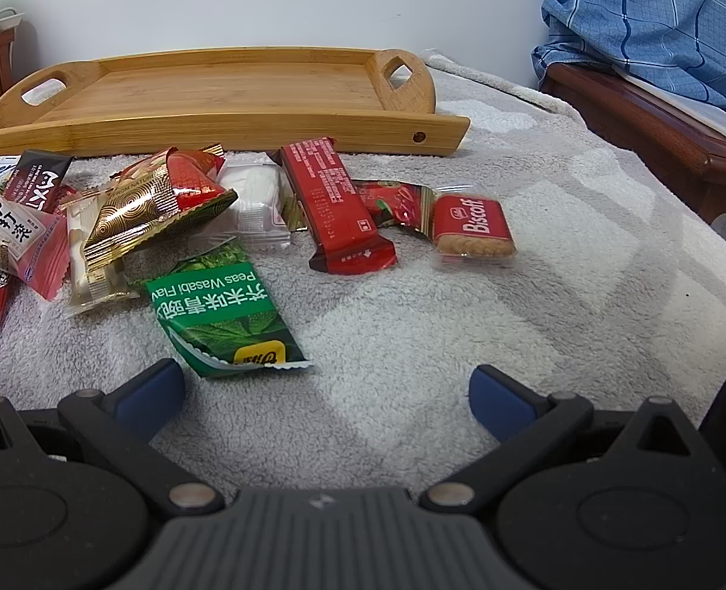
Depth estimate for the pink-wrapped pastry at x=5, y=234, please. Roughly is fine.
142 mm.
How far off is the bamboo tray at x=234, y=88 from the pink-wrapped pastry at x=5, y=234? Roughly is fine.
254 mm.
Estimate the distance between the camera and the long red bar at x=338, y=204. Roughly is fine.
186 mm.
how far away is the grey fleece blanket at x=537, y=335 from the red-and-gold nut bag at x=159, y=207
Roughly is fine.
158 mm.
the bamboo tray at x=234, y=88 vs the red biscuit at x=472, y=234, which is further away
The bamboo tray.
Need the closer of the red-and-gold nut bag at x=159, y=207 and the grey fleece blanket at x=537, y=335 to the camera.
The red-and-gold nut bag.
